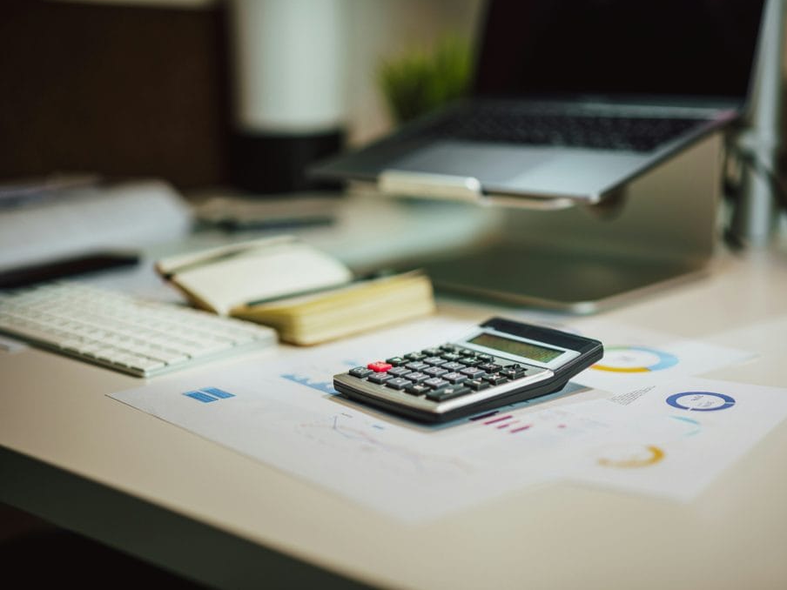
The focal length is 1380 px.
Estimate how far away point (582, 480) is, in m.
0.755
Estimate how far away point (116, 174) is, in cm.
151.0
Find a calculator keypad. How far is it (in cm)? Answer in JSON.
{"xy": [441, 372], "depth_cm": 84.5}
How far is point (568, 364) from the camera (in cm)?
85.5
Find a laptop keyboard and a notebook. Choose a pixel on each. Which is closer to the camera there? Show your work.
Laptop keyboard: at (567, 130), depth ≈ 117.9 cm
Notebook: at (297, 289), depth ≈ 103.4 cm
Compare the depths: 103.4 < 117.9
Closer: notebook
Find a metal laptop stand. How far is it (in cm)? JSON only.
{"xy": [581, 238], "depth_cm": 126.9}
